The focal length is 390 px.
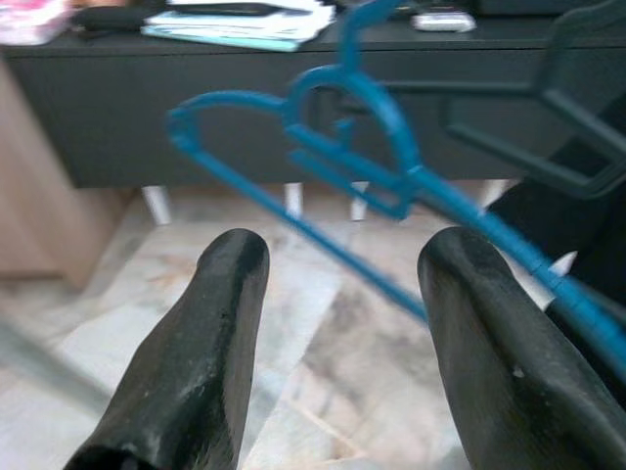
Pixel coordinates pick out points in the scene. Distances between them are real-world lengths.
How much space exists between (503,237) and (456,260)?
0.014 meters

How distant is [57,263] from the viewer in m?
0.870

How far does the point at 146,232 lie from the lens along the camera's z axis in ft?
3.464

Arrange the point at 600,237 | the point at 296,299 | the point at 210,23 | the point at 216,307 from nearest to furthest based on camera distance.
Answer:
1. the point at 216,307
2. the point at 600,237
3. the point at 210,23
4. the point at 296,299

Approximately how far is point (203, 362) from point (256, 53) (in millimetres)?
718

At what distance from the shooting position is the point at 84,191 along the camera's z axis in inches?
36.55

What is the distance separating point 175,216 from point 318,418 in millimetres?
668

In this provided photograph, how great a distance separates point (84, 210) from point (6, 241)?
0.167 m

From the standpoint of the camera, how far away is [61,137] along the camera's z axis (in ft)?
2.727

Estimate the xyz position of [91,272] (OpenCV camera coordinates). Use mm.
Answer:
(-544, 94, 948)

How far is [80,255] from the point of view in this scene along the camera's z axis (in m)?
0.912

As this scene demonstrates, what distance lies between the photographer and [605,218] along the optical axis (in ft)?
1.167

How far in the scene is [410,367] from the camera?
80.3cm

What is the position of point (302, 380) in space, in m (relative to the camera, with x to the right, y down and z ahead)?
(-0.021, 0.294, 0.784)

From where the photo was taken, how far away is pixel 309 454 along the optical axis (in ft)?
2.253

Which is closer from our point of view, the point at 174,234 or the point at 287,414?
the point at 287,414

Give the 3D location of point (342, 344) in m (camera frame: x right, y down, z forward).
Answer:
(0.064, 0.236, 0.840)

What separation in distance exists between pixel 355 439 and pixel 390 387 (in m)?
0.124

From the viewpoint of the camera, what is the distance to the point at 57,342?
841 mm

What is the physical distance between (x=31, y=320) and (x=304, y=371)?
2.080ft

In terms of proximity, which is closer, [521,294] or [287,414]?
[521,294]

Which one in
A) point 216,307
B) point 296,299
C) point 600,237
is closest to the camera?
point 216,307

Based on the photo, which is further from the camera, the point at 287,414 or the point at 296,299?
the point at 296,299
